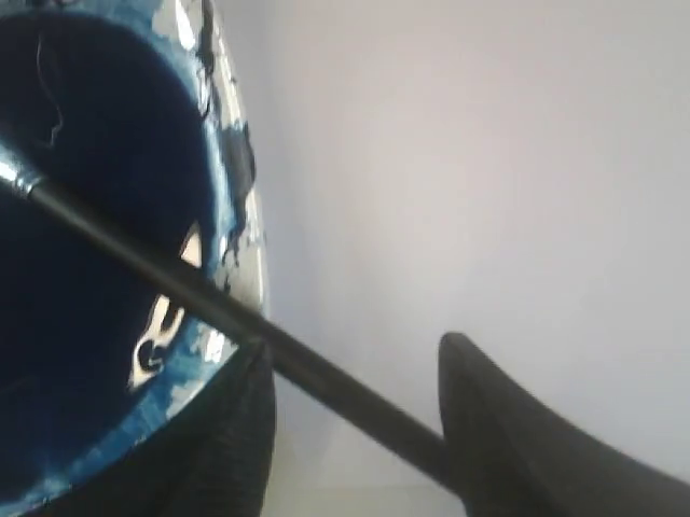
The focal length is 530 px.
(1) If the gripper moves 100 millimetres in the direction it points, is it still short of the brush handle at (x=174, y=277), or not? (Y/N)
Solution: N
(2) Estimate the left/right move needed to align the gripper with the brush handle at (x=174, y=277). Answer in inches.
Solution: 2.3 to the left
